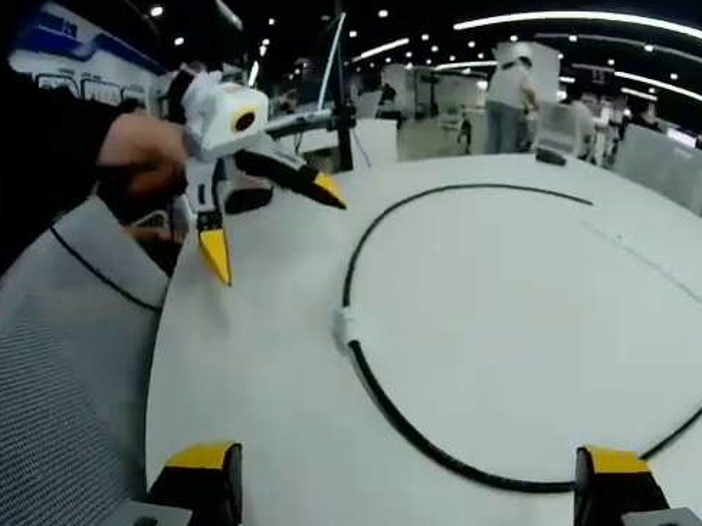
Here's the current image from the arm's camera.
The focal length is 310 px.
- I want the one farther from the camera, the spot at column 594, row 459 or the spot at column 179, row 289.
- the spot at column 179, row 289
- For this photo, is the gland or the spot at column 183, row 280 closer to the camera?
- the gland
